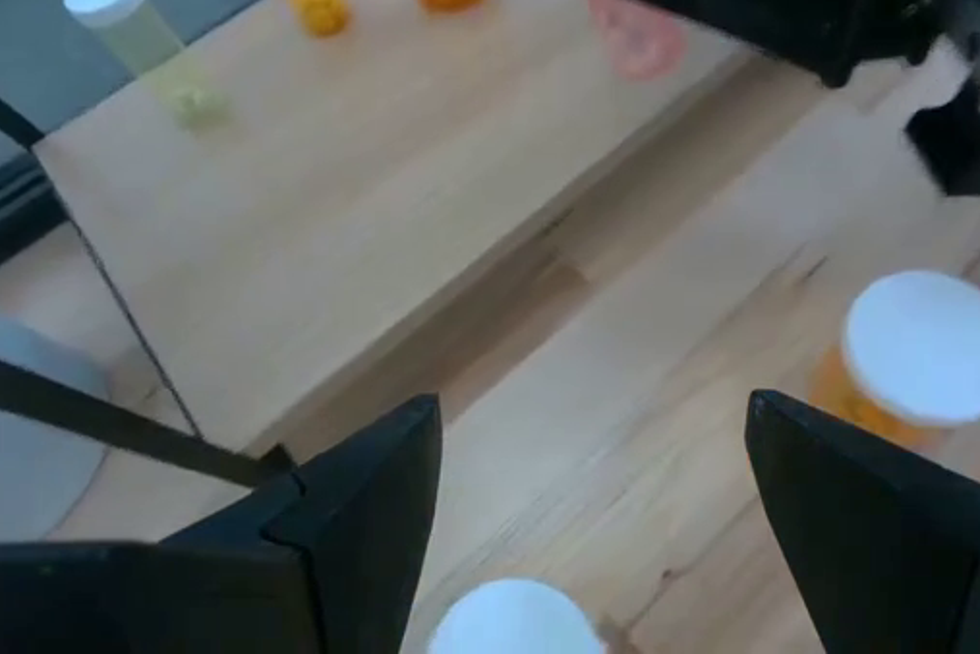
On a slide of this picture viewed from its printed side, which way from the orange bottle at (x=917, y=353) is the white cap at (x=520, y=624), right or left?
Left
If the orange bottle at (x=917, y=353) is nudged a bit to the right in the camera view, does the horizontal gap between it and the white cap at (x=520, y=624) shrink?
No
